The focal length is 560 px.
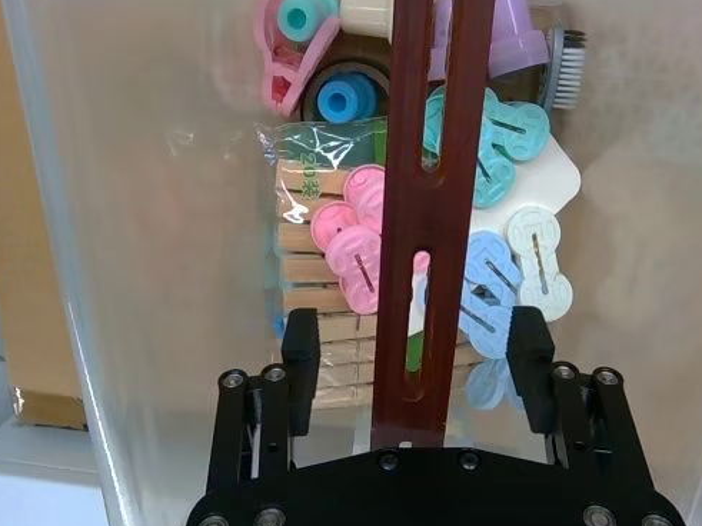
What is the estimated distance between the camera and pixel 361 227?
26.4 centimetres

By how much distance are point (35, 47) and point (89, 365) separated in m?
0.097

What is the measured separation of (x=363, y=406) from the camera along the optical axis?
346 mm

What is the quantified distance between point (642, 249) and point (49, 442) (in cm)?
38.0

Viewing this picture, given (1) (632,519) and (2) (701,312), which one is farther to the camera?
(2) (701,312)

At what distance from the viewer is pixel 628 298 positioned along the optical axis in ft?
0.979

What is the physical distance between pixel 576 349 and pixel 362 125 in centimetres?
17.9

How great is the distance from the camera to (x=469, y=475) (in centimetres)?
11.7

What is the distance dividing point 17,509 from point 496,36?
393mm

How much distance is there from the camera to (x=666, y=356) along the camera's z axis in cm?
30.4

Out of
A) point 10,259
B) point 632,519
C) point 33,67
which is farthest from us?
point 10,259

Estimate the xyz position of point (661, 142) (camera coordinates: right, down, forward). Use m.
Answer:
(0.152, -0.059, 0.267)

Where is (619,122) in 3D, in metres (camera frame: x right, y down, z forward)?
(0.133, -0.070, 0.271)

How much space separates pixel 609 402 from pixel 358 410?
223 millimetres

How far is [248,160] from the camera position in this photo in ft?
0.963

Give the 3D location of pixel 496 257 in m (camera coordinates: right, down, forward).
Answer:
(0.075, -0.003, 0.283)

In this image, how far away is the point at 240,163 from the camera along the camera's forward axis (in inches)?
11.60

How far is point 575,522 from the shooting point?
105 mm

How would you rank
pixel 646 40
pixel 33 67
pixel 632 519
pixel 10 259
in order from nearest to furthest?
pixel 632 519 → pixel 33 67 → pixel 646 40 → pixel 10 259

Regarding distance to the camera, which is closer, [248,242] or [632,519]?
[632,519]

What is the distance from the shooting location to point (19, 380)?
365mm

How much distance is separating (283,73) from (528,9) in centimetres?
11.9

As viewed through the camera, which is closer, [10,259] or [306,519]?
[306,519]
